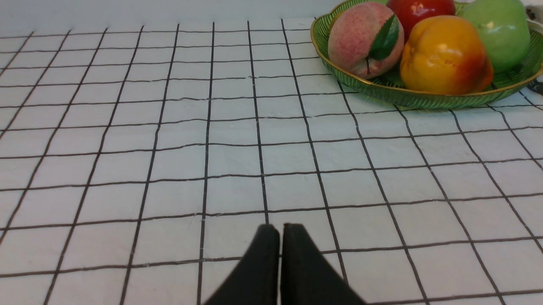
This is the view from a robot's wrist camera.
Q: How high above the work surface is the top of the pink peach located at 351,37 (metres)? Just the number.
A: 0.081
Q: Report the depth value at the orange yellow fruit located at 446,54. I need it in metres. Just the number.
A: 0.341
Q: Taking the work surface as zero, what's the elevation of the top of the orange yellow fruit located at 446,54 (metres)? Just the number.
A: 0.082
